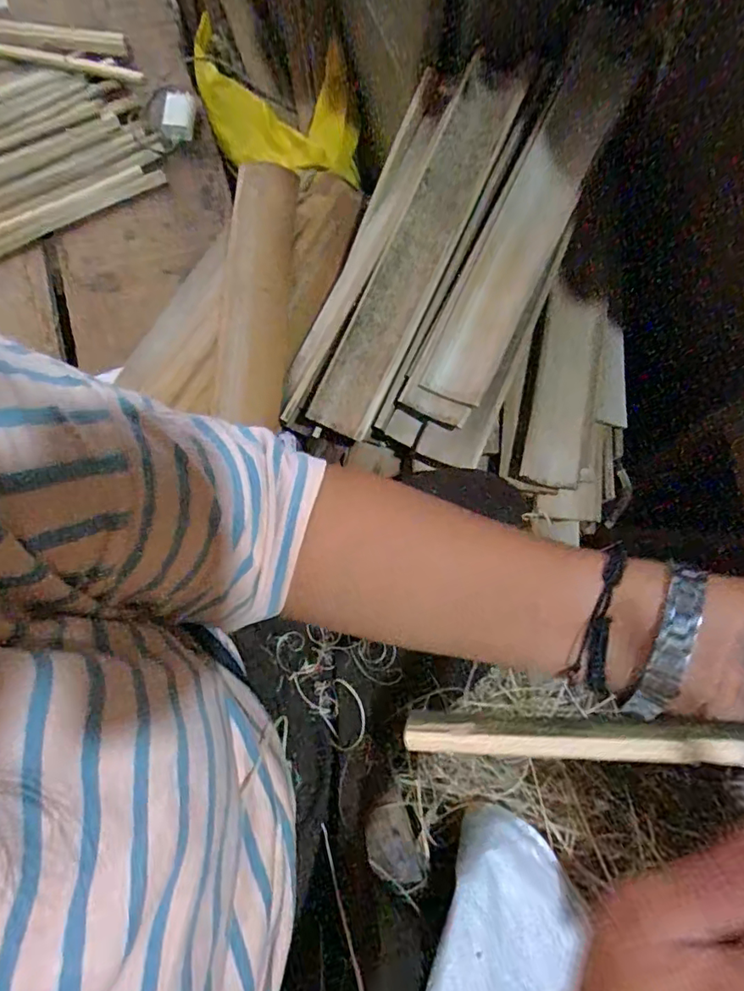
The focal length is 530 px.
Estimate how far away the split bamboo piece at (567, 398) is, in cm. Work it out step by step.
Opposite edges: (581, 301), (550, 487)
Real size ≈ 21.2 cm
Size in pixels = √((581 − 550)² + (487 − 301)²) = 189 px
Distance from the camera = focal length × real size ÷ size in pixels = 530 × 21.2 ÷ 189 = 59.4 cm
